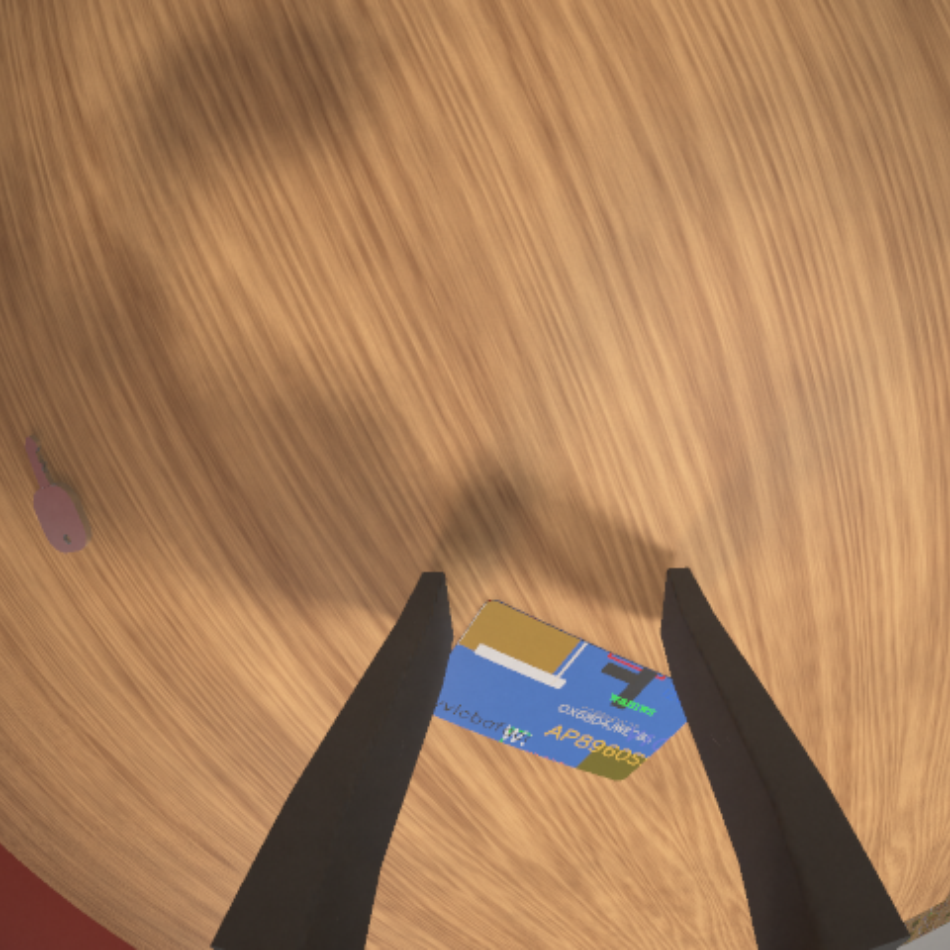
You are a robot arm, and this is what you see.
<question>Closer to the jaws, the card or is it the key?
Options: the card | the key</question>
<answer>the card</answer>
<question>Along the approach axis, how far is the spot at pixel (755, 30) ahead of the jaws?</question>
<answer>0.9 centimetres.</answer>
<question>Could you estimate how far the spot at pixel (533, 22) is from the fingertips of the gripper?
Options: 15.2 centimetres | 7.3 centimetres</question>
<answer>15.2 centimetres</answer>
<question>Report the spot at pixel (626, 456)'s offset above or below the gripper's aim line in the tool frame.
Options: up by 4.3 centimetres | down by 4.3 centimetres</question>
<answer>up by 4.3 centimetres</answer>
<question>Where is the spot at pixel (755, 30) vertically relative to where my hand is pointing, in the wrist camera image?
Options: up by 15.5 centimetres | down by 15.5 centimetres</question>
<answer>up by 15.5 centimetres</answer>
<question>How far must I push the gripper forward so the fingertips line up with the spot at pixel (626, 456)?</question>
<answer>0.6 centimetres.</answer>
